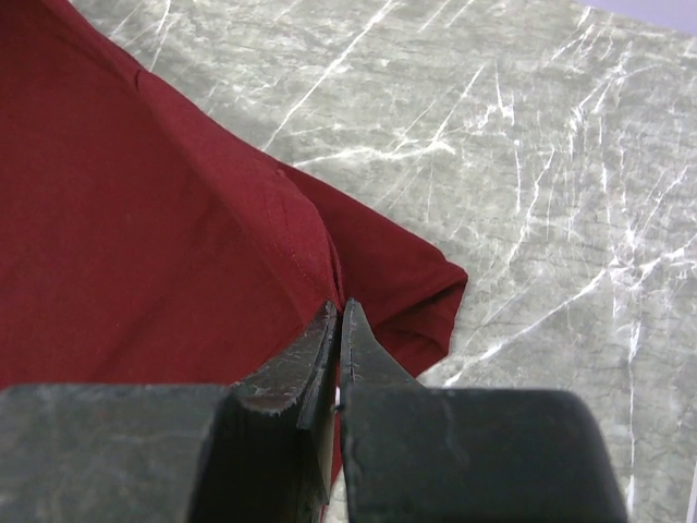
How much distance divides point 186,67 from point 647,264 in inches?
17.07

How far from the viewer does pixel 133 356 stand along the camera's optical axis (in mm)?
321

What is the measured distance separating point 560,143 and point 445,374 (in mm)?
221

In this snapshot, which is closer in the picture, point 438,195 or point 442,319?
point 442,319

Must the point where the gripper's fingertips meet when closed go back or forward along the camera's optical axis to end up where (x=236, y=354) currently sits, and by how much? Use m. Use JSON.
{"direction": "forward", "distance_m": 0.170}

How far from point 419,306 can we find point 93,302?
10.02 inches

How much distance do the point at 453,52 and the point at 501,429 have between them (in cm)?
42.3

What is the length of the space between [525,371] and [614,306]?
0.09m

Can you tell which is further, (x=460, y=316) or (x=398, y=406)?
(x=460, y=316)

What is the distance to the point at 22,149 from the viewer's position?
368 mm

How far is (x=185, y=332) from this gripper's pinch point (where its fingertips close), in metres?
0.22

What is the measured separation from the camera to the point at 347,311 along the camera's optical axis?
132 millimetres

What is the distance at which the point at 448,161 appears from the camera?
0.36 m

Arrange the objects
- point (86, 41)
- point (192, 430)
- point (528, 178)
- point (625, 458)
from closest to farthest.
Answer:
point (192, 430) → point (625, 458) → point (528, 178) → point (86, 41)

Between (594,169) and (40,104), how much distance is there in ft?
1.60

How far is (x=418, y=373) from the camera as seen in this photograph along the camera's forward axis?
12.32 inches

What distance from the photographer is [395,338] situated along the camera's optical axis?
1.050ft

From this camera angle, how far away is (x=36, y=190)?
0.36 m

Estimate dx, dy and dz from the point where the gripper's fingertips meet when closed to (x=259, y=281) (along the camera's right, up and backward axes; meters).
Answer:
(-0.071, 0.001, -0.185)

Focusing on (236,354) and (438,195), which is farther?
(438,195)

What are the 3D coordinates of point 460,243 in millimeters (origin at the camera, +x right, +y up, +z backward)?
(83, 13, -344)

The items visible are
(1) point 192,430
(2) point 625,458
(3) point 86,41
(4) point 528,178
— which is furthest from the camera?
(3) point 86,41

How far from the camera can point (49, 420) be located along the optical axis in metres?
0.03

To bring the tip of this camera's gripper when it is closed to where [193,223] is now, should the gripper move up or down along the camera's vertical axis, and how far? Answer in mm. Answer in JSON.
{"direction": "up", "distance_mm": 47}

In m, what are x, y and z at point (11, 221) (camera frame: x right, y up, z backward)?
(-0.287, 0.031, -0.351)

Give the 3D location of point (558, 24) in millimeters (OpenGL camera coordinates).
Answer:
(190, 222, -400)

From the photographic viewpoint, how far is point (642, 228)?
34.5 centimetres
